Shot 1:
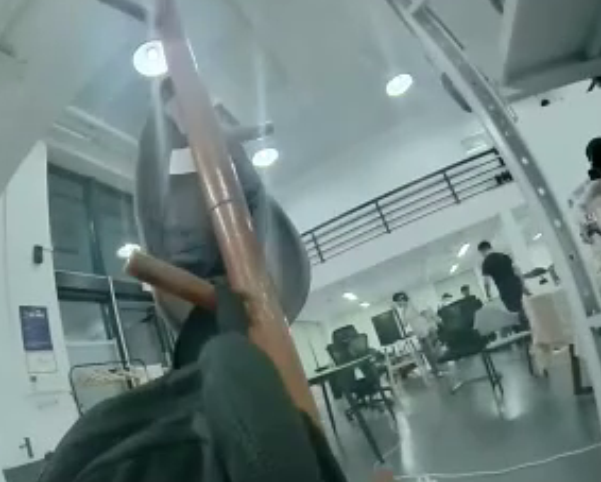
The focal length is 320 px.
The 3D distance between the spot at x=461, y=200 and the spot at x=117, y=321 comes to 4.21 m.
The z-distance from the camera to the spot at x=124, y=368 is 2.58 m.
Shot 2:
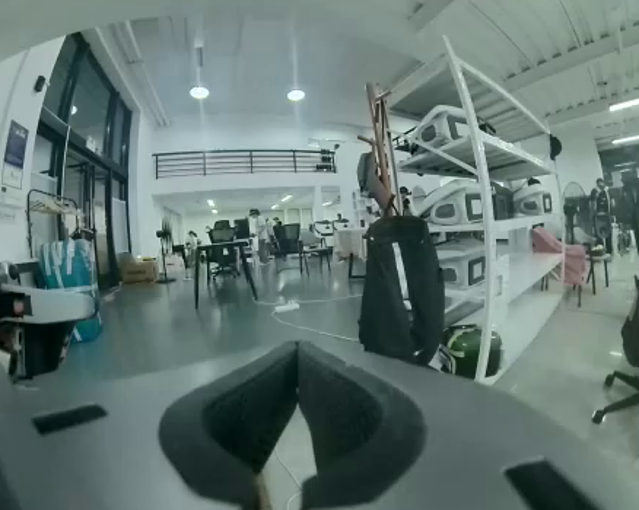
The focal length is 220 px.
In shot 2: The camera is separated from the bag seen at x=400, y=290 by 0.52 m.
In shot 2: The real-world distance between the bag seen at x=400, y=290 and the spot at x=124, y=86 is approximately 4.52 m.
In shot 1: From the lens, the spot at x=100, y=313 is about 2.81 m away.
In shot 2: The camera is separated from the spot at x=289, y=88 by 3.61 m.
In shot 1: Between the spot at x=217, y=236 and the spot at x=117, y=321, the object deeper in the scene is the spot at x=117, y=321.
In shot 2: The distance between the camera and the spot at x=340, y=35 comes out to 2.46 m.
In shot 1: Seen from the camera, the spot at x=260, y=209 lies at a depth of 0.27 m.
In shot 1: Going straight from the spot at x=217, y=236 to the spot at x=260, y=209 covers 0.05 m.
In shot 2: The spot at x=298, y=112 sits 4.32 m from the camera.
